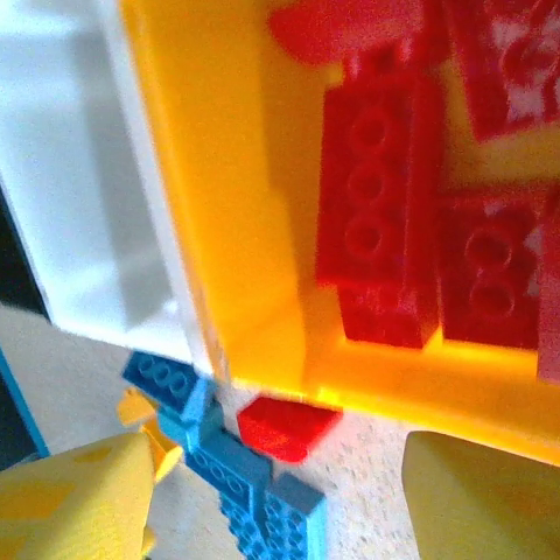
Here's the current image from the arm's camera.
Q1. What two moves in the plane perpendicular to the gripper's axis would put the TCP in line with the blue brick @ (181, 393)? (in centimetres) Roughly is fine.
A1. Left 6 cm and down 11 cm.

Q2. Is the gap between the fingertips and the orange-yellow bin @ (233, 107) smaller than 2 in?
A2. No.

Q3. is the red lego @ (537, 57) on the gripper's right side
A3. Yes.

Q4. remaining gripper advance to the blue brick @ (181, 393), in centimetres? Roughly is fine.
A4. Approx. 15 cm.

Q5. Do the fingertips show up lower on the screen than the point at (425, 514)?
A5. No.

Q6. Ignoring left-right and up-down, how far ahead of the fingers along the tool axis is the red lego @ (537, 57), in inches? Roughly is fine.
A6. Approx. 2 in.

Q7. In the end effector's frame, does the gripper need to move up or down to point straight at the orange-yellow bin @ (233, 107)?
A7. Up.

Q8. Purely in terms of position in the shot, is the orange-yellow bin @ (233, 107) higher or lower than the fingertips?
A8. Higher.

